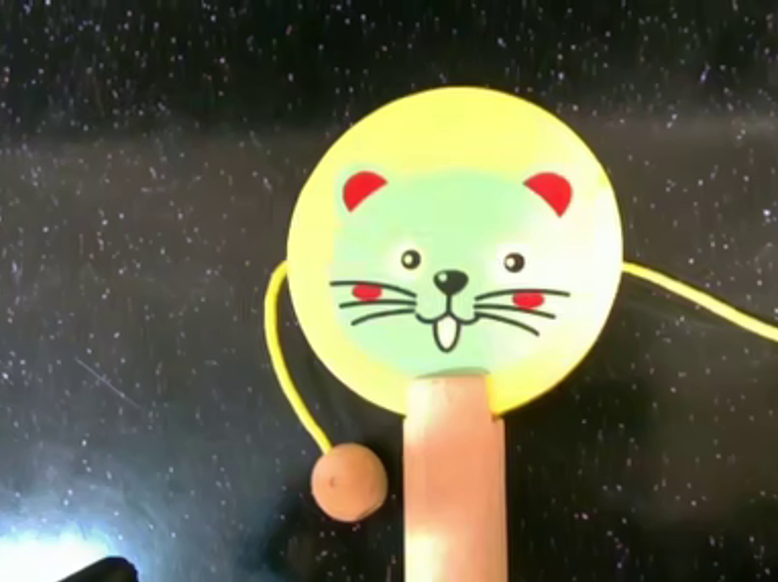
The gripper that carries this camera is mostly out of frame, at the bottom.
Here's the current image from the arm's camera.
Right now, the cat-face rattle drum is 1.8 inches from the gripper tips.
